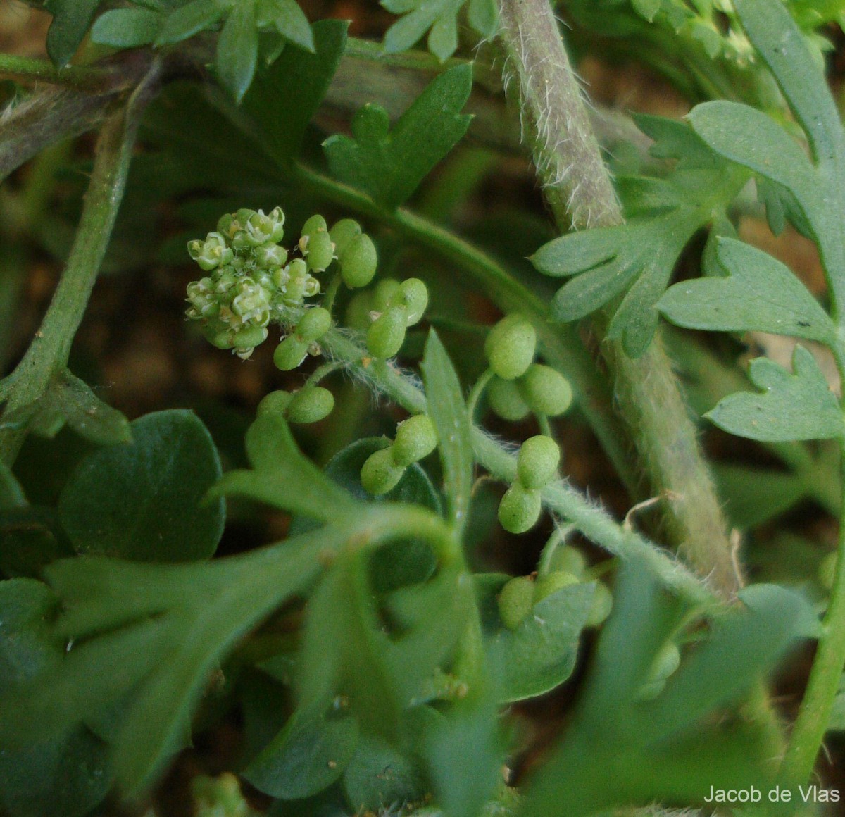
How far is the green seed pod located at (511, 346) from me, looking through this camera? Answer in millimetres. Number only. 32
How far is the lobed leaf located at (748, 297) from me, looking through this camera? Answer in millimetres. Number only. 30
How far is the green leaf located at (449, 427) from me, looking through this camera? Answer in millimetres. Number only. 27
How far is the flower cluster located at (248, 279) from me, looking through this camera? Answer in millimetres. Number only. 29
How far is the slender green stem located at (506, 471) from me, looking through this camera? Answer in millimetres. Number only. 32
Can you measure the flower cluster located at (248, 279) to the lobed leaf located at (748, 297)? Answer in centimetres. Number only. 1
